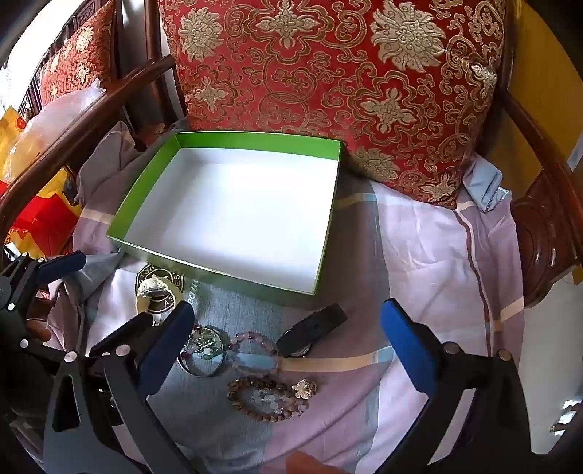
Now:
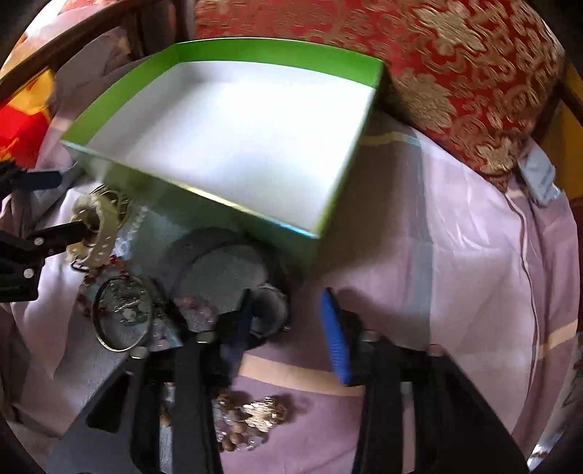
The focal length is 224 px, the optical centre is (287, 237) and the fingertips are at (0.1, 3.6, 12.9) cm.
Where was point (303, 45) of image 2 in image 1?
[282, 137]
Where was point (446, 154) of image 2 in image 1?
[398, 197]
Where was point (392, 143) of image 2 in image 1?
[355, 204]
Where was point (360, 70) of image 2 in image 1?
[326, 149]
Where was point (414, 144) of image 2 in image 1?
[371, 200]
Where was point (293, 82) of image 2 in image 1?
[277, 162]
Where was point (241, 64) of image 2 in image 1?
[233, 150]
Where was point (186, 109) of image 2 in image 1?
[196, 192]
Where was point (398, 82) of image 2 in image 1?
[355, 155]
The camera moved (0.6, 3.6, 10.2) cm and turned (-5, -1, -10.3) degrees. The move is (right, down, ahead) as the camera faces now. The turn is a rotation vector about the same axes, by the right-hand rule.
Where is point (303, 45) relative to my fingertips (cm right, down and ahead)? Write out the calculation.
Same point in image 1: (282, 137)
Lens distortion: too large to triangulate
Depth by eye ~ 16.3 cm
Right of the camera ~ 1.6 cm
Down from the camera ~ -19.2 cm
Offset = (right, down, depth) - fingertips = (1.6, -19.2, 16.3) - (0.1, 3.6, 12.9) = (1.5, -22.8, 3.4) cm
Is that point where the fingertips would close? no
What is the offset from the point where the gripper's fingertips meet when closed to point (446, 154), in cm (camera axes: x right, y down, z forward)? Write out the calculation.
Same point in image 1: (398, 197)
Lens distortion: too large to triangulate
Depth by eye ~ 17.8 cm
Right of the camera ~ 16.4 cm
Down from the camera ~ -8.6 cm
Offset = (right, down, depth) - fingertips = (16.4, -8.6, 17.8) - (0.1, 3.6, 12.9) = (16.3, -12.2, 4.9) cm
Is that point where the fingertips would close? no
